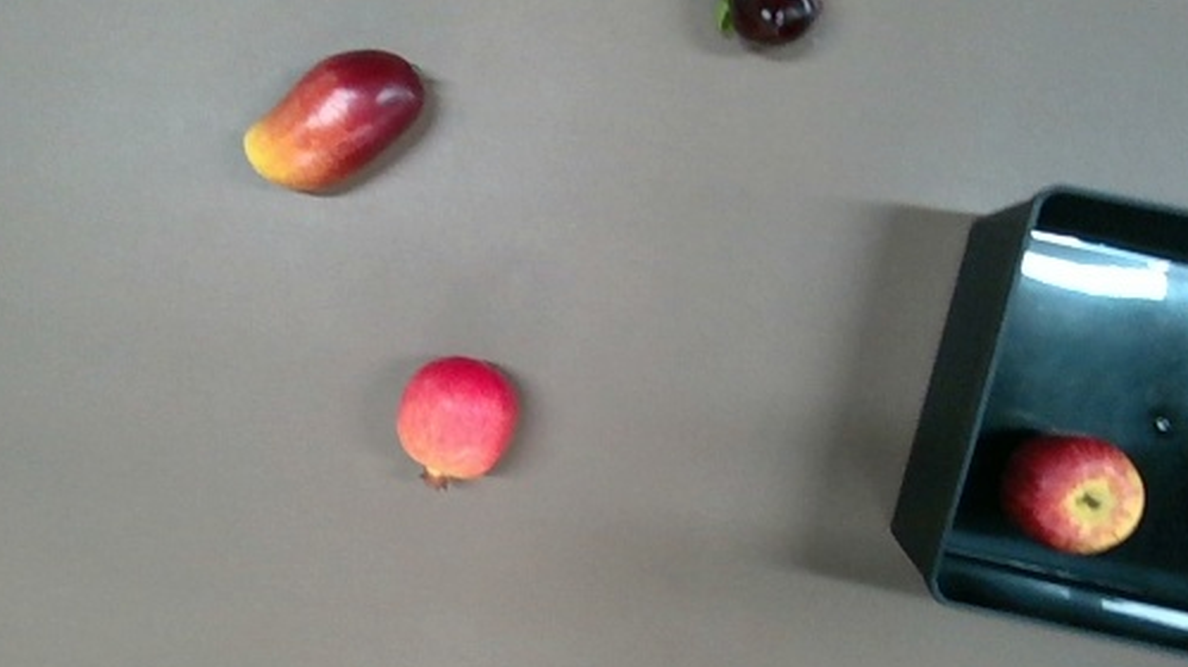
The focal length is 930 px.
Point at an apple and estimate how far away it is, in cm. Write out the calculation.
Location: (1074, 491)
Edge pixels: (1072, 434), (1072, 553)
Size in the image = 553 − 434 = 119 px
Real size ≈ 7.3 cm
Depth = focal length × real size / size in the image = 930 × 7.3 / 119 = 57.1 cm
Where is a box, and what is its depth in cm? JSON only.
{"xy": [1105, 315], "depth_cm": 59.5}
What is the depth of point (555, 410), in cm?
63.4
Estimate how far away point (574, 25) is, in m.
0.60
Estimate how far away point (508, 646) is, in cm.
66.0
